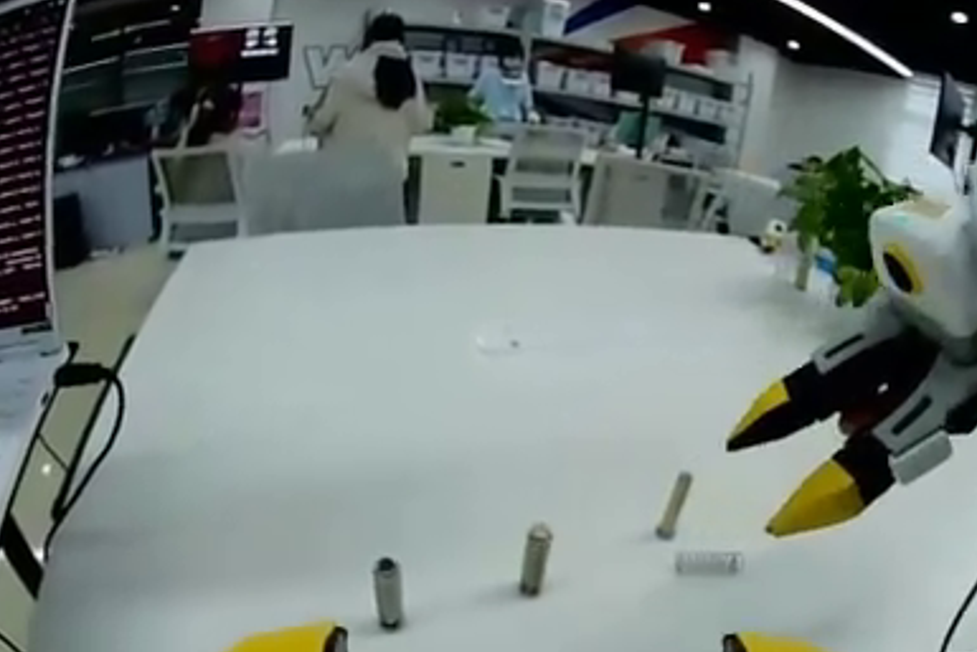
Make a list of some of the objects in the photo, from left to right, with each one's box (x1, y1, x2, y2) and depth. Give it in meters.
white office chair: [150, 145, 249, 256], 1.905 m
black monitor: [188, 25, 294, 84], 2.361 m
white office chair: [246, 147, 406, 236], 1.179 m
small metal cylinder: [373, 558, 403, 629], 0.270 m
white office chair: [416, 147, 492, 226], 2.842 m
green potted plant: [434, 91, 492, 142], 3.341 m
white office chair: [500, 127, 586, 223], 3.003 m
small metal cylinder: [520, 523, 553, 596], 0.317 m
black monitor: [612, 46, 667, 104], 3.695 m
green potted plant: [784, 147, 916, 307], 0.768 m
black monitor: [929, 74, 967, 170], 1.469 m

